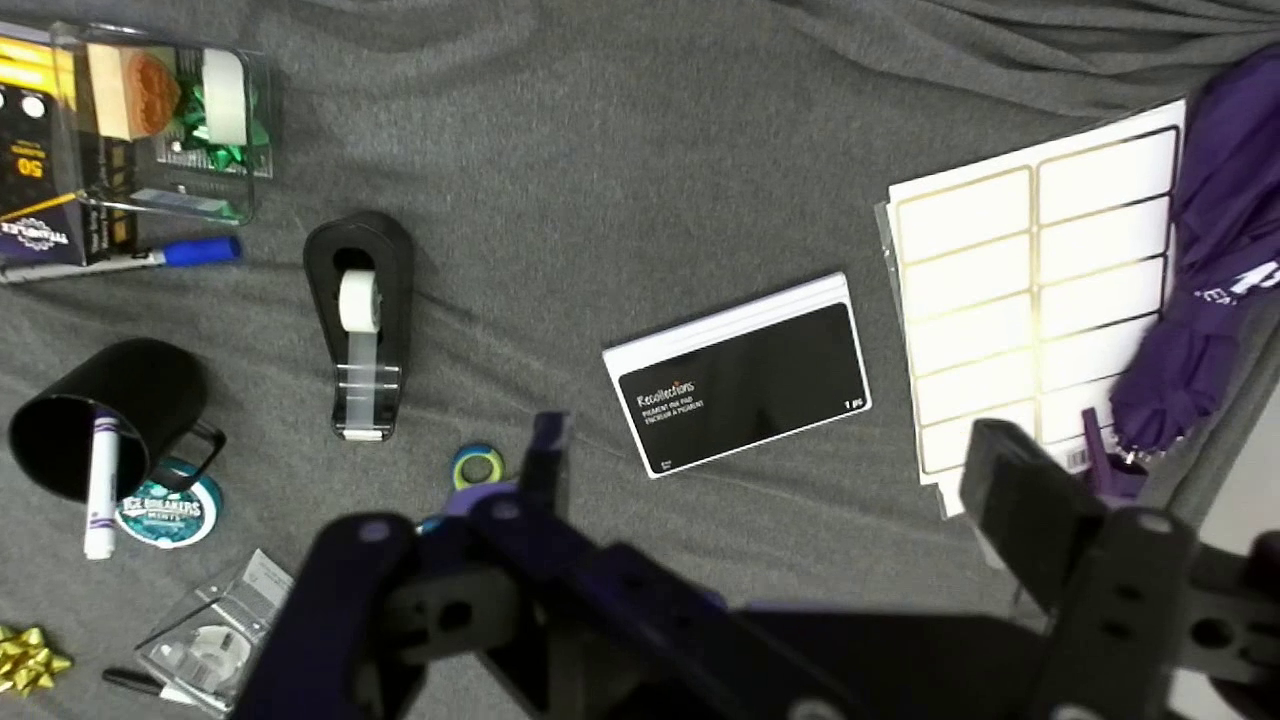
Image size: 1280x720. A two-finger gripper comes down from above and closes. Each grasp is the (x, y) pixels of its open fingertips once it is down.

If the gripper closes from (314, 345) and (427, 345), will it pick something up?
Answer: Yes

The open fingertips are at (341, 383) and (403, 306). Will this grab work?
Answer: No

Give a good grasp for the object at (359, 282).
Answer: [[316, 323], [423, 318]]

